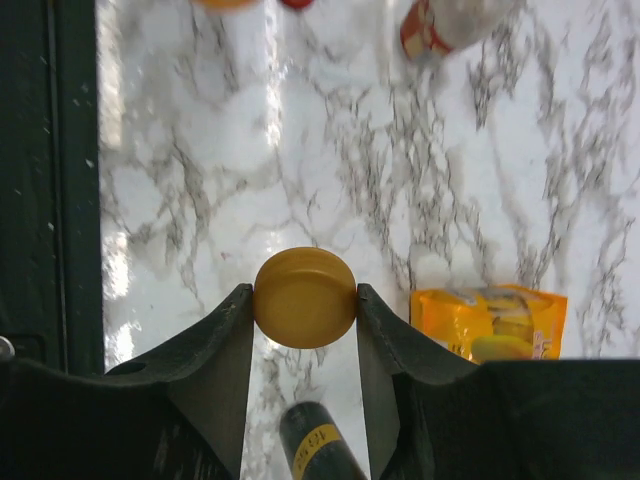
### Give me the range from the camera to the orange cap @ x=305, y=298.
Options: 27 centimeters | 14 centimeters
14 centimeters

### Say the depth of the spot at pixel x=196, y=441.
Options: 7 centimeters | 3 centimeters
7 centimeters

### How far from the camera would you say the spot at pixel x=323, y=48 is?
Options: 100 centimeters | 23 centimeters | 61 centimeters | 38 centimeters
38 centimeters

### How far off is the spot at pixel x=160, y=34 from whoever took this picture?
Options: 20 centimeters | 34 centimeters
34 centimeters

### What's the depth to the spot at pixel x=197, y=98?
Options: 60 centimeters | 35 centimeters
35 centimeters

### Guess how far the spot at pixel x=122, y=22 is from the lens.
Options: 159 centimeters | 33 centimeters | 73 centimeters
33 centimeters

### Tell me the distance between the camera and the spot at pixel x=331, y=197.
Options: 25 centimeters | 40 centimeters | 16 centimeters
40 centimeters

